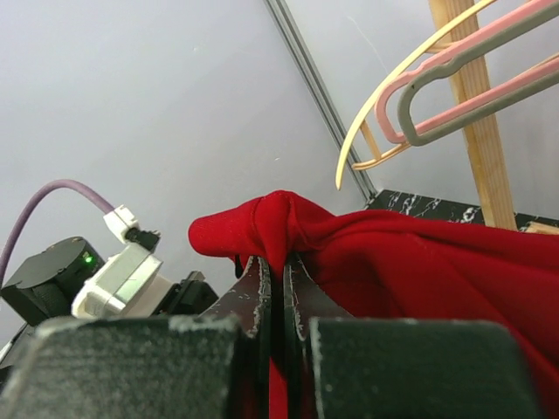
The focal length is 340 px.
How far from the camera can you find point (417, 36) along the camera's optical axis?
0.592 meters

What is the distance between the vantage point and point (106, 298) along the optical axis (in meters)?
0.195

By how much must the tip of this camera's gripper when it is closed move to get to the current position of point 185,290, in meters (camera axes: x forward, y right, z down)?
(0.109, -0.072, 0.039)

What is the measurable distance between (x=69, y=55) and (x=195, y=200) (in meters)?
0.351

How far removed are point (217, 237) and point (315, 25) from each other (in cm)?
72.9

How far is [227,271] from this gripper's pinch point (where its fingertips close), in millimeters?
718

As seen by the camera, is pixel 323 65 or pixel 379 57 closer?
pixel 379 57

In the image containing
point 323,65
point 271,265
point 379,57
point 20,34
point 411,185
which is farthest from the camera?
point 411,185

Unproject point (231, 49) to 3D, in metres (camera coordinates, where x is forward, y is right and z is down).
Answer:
(0.742, -0.111, -0.358)

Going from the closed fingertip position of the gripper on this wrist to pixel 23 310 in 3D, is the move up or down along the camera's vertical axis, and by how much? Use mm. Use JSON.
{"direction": "down", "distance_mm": 56}

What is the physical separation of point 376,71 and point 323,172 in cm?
31.2

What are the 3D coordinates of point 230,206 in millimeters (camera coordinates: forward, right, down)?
(815, -126, -16)

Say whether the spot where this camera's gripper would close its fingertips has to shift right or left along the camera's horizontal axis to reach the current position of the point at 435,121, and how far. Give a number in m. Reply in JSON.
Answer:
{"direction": "right", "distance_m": 0.156}

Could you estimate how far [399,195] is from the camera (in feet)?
3.129

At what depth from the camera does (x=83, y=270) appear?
258 mm

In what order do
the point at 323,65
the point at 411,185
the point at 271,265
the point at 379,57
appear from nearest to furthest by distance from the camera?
1. the point at 271,265
2. the point at 379,57
3. the point at 323,65
4. the point at 411,185

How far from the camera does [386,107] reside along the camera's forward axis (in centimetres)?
38.1

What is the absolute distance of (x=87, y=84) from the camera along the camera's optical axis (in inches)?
24.18

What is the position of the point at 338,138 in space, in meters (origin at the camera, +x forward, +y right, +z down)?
(0.932, 0.151, -0.204)

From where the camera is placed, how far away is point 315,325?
0.116ft

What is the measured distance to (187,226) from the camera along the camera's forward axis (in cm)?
76.7

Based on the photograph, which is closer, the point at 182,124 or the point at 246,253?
the point at 246,253

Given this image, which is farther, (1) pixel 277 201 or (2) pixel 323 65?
(2) pixel 323 65

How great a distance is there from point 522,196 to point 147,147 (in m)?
0.766

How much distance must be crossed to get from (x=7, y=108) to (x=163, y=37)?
300mm

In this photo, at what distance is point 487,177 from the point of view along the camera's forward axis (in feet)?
1.483

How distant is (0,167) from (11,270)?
0.186 metres
